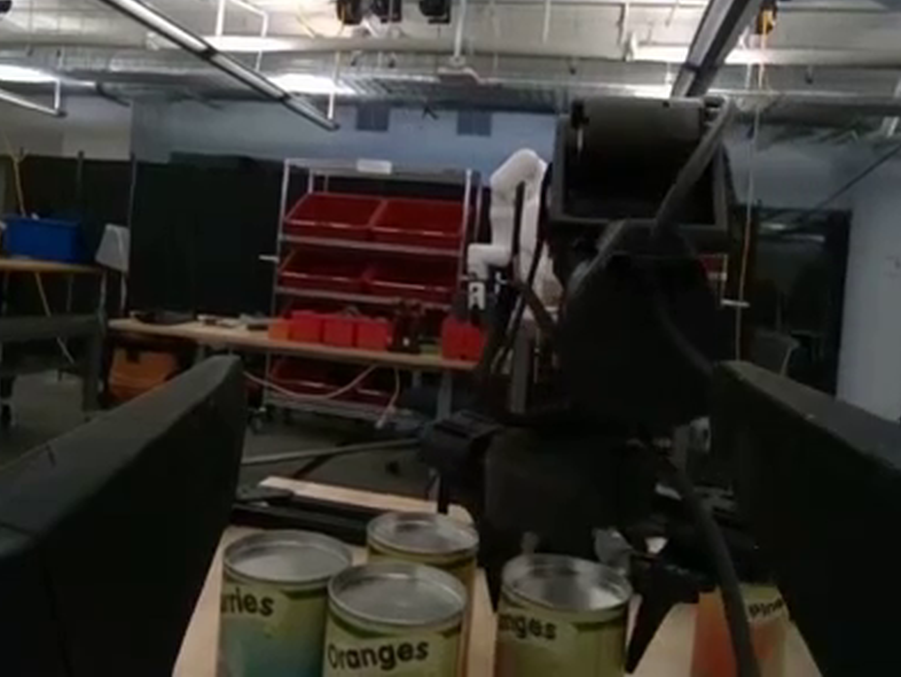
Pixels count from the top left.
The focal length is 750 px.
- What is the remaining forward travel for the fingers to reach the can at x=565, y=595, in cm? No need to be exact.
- ~16 cm
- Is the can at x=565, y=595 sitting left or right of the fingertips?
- right
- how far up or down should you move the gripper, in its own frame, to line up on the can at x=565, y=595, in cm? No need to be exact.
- 19 cm down
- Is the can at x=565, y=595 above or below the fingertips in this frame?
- below
